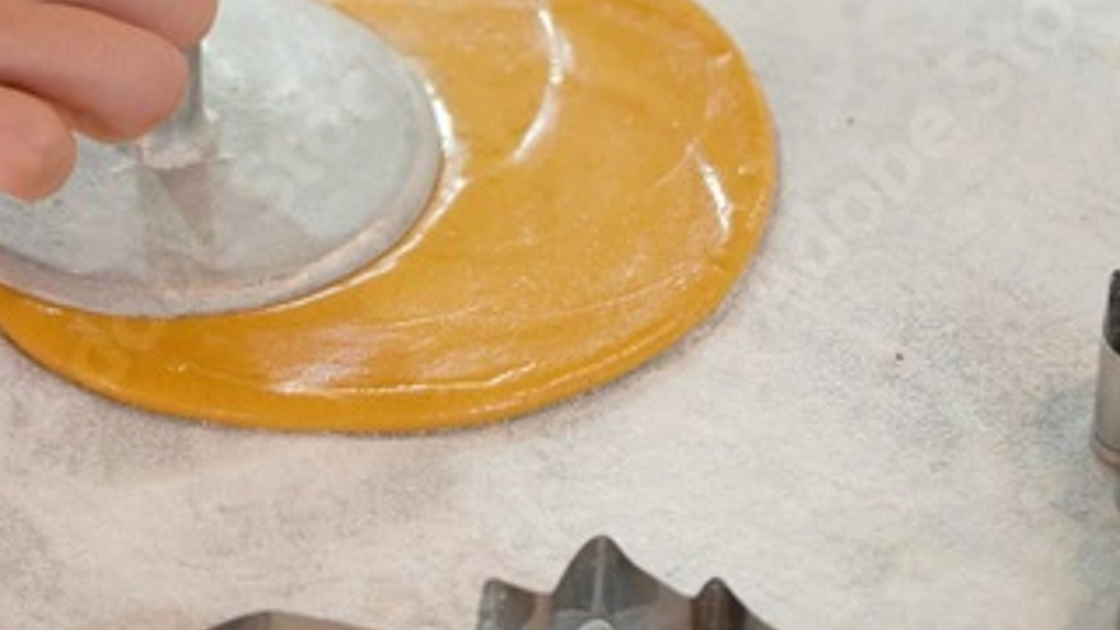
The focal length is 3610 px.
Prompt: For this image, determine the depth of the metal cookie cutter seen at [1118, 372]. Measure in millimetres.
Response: 779 mm

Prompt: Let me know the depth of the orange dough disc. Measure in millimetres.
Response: 846 mm

